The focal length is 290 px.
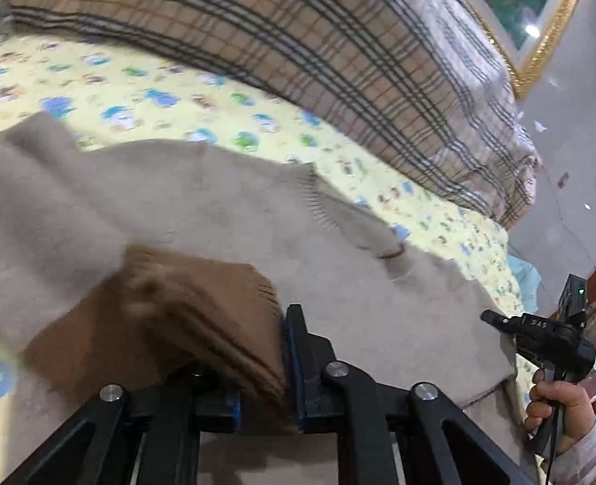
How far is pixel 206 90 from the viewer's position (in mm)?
287

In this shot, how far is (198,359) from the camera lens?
77mm

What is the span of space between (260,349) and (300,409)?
0.022 meters

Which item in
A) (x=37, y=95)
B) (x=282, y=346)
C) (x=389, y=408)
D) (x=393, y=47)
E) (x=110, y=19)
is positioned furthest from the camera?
(x=393, y=47)

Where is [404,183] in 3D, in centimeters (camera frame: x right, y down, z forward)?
(19.2, -10.4, 49.6)

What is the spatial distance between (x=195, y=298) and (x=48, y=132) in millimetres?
149

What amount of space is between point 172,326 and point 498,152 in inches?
29.70

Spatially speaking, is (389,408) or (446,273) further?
(446,273)

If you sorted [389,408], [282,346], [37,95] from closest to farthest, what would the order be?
[389,408], [282,346], [37,95]

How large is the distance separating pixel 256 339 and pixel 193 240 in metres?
0.101

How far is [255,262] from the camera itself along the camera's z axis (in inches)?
7.43

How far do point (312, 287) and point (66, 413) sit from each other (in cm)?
17.0

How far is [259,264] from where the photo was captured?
18.9 centimetres

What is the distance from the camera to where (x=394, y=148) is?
478 mm

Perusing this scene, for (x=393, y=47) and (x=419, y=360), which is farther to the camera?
(x=393, y=47)

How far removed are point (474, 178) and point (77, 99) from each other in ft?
2.377

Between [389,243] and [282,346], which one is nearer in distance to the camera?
[282,346]

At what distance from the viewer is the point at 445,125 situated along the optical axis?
1.517 ft

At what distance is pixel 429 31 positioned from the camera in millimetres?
329

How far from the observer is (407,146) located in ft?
1.575

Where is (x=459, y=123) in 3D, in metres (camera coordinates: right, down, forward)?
(0.316, -0.222, 0.471)

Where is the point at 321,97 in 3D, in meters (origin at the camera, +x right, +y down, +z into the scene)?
(0.037, -0.209, 0.390)

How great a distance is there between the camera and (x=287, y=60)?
0.340 m
